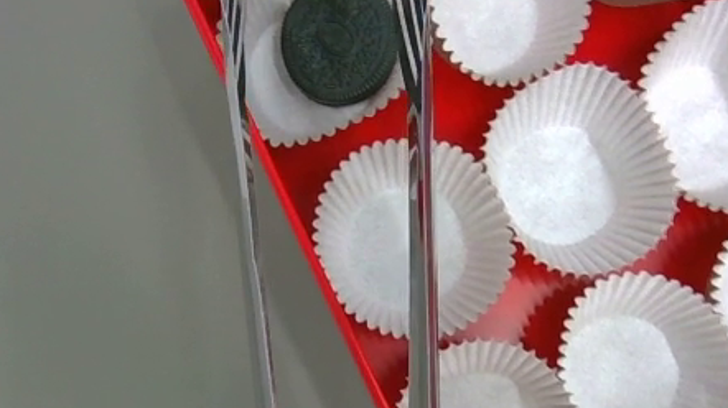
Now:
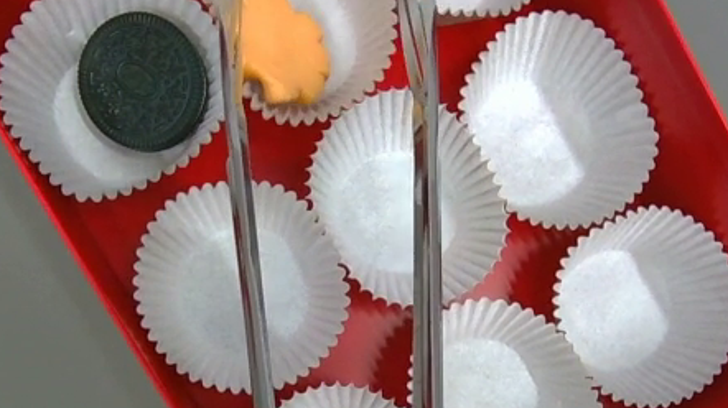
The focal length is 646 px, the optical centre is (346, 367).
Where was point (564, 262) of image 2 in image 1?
[727, 245]
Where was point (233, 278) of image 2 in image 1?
[397, 234]
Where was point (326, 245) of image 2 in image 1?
[496, 209]
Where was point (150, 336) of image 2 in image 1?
[323, 276]
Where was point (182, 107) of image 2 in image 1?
[374, 64]
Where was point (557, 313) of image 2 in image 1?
[715, 294]
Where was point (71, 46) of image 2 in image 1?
[275, 5]
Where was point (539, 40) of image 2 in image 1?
[724, 25]
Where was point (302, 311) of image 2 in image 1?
[460, 270]
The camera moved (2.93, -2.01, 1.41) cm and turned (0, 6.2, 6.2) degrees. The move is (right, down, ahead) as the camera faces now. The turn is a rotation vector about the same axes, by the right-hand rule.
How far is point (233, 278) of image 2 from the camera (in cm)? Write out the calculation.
Match in image 1: (397, 234)
Lens distortion: small
Without the rotation = (397, 234) rotated by (0, -6.2, -6.2) degrees = (312, 233)
Disparity in x = 312 - 233 = 79 px
Pixels from centre = 312 - 346 = -34 px
Depth = (focal length * move right - pixels from centre * move ahead) / disparity = (646 * 2.93 - (-34) * 1.41) / 79 = (1892.78 - (-47.94)) / 79 = 1940.72 / 79 = 24.6 cm
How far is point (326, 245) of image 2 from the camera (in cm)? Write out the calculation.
Match in image 1: (496, 209)
Lens distortion: small
Without the rotation = (496, 209) rotated by (0, -6.2, -6.2) degrees = (407, 200)
Disparity in x = 407 - 326 = 81 px
Pixels from centre = 407 - 346 = 61 px
Depth = (focal length * move right - pixels from centre * move ahead) / disparity = (646 * 2.93 - 61 * 1.41) / 81 = (1892.78 - 86.01) / 81 = 1806.77 / 81 = 22.3 cm
